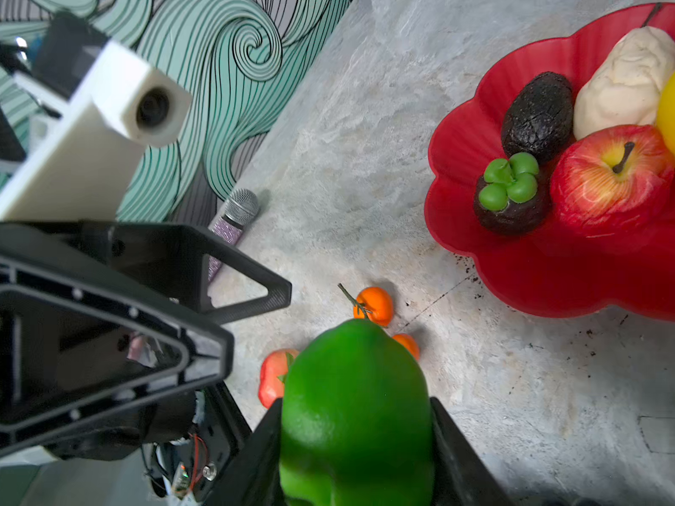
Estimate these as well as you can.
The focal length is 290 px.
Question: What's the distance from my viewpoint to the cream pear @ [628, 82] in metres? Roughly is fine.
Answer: Roughly 0.19 metres

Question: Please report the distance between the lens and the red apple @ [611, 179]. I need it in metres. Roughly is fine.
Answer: Roughly 0.17 metres

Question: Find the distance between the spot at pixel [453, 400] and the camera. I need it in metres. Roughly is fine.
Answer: Roughly 0.24 metres

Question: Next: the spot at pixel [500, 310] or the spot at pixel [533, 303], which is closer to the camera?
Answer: The spot at pixel [533, 303]

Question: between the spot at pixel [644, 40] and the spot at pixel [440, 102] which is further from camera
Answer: The spot at pixel [440, 102]

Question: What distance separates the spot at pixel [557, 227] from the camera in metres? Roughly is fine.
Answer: Roughly 0.24 metres

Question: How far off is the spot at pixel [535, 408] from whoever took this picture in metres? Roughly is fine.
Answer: Roughly 0.21 metres

